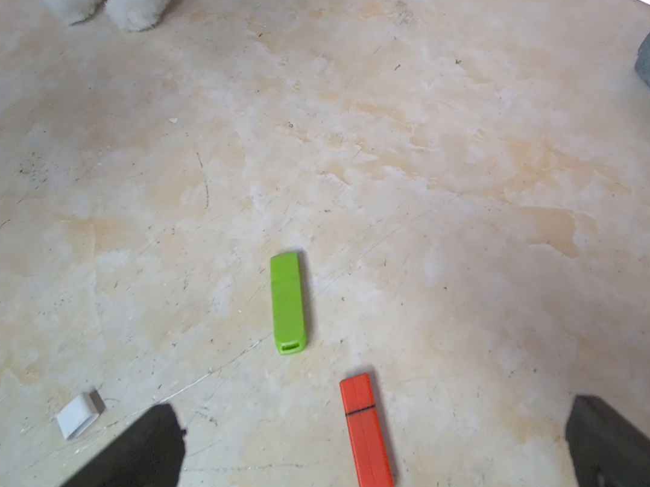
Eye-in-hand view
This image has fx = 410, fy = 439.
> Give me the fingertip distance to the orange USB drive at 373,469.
About 13.7 cm.
